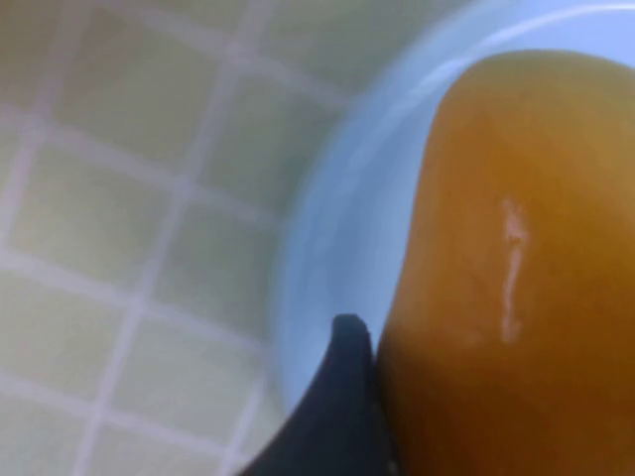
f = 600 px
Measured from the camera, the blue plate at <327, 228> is 0.195 metres away.
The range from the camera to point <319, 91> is 0.189 metres.
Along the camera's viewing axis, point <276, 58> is 0.186 metres out.
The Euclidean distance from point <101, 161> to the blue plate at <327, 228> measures 0.075 metres.
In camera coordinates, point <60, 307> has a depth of 0.204 metres.
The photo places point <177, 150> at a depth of 0.194 metres.
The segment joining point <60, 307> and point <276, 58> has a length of 0.109 metres.
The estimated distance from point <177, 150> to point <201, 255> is 0.035 metres.
